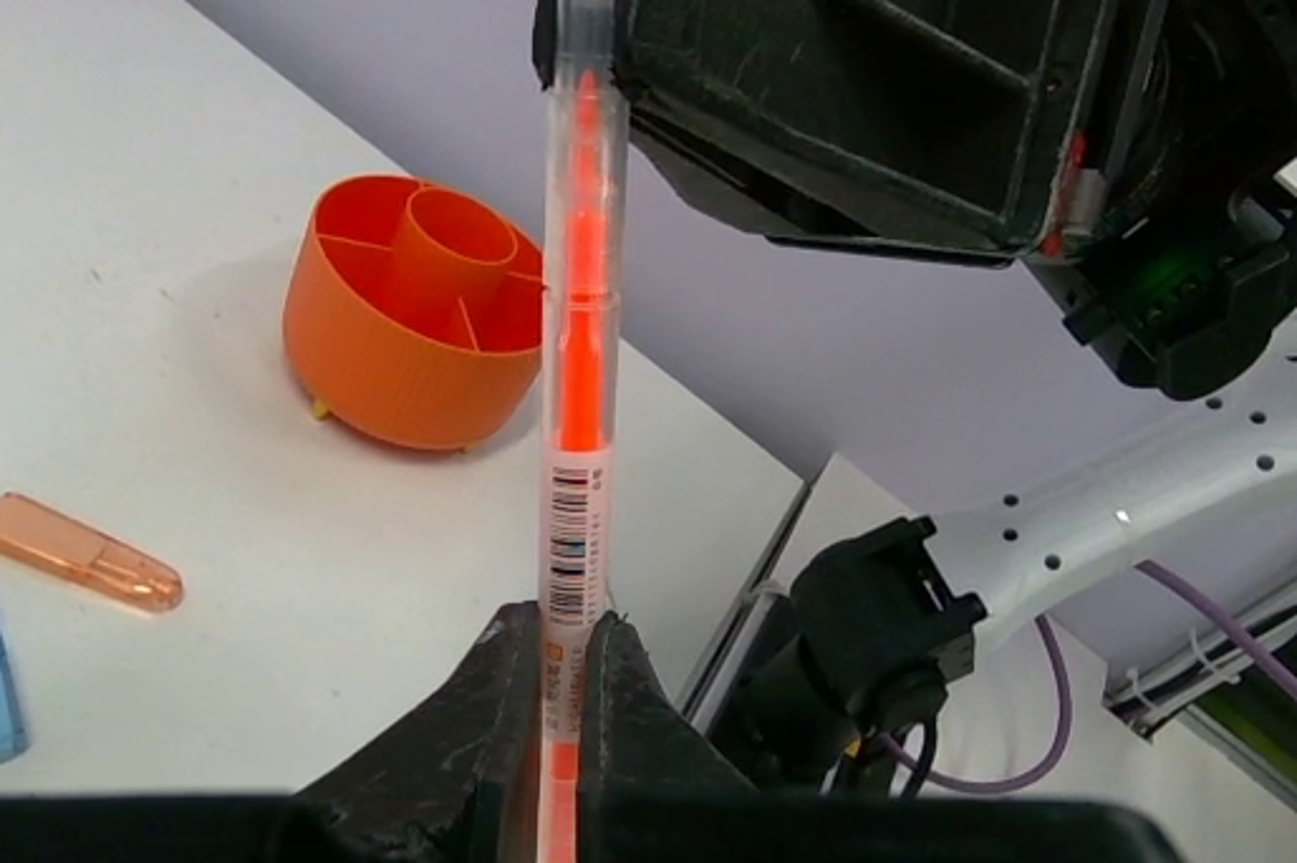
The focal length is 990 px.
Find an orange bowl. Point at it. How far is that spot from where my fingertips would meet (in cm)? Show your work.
Where the fingertips would meet: pixel (567, 639), depth ≈ 14.9 cm
Orange bowl: pixel (415, 291), depth ≈ 52.3 cm
Ahead = object depth - fingertip depth = 52.3 - 14.9 = 37.4 cm
Right of the fingertips ≈ -9.6 cm
Down from the fingertips ≈ -14.2 cm
Straight-line distance = sqrt(ahead^2 + right^2 + down^2) = sqrt(37.4^2 + (-9.6)^2 + (-14.2)^2) = 41.1 cm
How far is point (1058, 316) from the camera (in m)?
0.669
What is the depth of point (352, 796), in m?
0.080
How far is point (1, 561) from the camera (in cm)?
41.5
